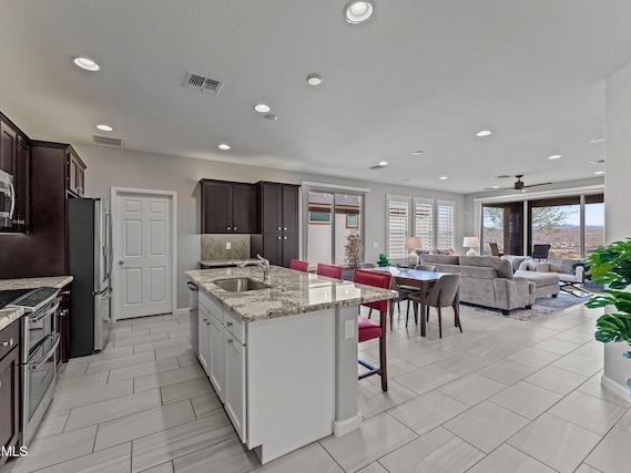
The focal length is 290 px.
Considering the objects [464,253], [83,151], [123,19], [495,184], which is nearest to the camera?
[123,19]

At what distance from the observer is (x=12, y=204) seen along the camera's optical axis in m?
2.12

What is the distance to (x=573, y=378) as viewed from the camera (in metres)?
2.85

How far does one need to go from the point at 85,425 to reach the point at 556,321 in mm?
5954

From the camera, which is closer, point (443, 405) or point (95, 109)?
point (443, 405)

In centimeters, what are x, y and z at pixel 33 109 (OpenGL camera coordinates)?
(-305, 138, -304)

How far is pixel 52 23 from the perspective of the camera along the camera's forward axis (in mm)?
1846

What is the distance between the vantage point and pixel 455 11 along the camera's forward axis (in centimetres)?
185

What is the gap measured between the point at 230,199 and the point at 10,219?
10.0 feet

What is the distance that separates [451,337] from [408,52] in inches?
132

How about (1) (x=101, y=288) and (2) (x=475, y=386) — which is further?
(1) (x=101, y=288)

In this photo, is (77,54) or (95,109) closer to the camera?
(77,54)

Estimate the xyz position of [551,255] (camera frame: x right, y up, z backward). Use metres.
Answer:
(6.32, -0.50, -8.18)

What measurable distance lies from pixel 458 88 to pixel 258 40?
1.90 m

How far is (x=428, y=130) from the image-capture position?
396 centimetres

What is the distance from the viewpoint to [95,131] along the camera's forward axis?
12.2 feet

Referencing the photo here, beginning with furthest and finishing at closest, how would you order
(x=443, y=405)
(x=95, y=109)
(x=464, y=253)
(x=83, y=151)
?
(x=464, y=253), (x=83, y=151), (x=95, y=109), (x=443, y=405)

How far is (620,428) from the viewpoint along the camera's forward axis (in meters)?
2.12

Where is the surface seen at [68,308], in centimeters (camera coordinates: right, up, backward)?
(-261, -76, -298)

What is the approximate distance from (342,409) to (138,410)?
1571 millimetres

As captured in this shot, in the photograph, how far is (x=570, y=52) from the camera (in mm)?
2308

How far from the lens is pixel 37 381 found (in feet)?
6.30

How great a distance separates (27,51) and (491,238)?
1066 cm
